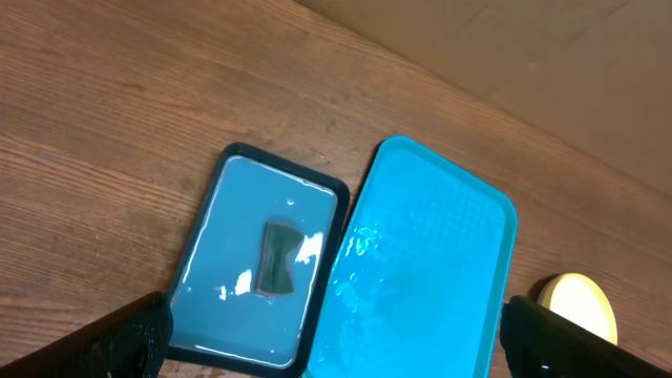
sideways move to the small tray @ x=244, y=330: Left: 12.0 centimeters.
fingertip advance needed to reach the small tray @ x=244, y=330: 24.2 centimeters.
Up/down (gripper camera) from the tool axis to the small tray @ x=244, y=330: Down.
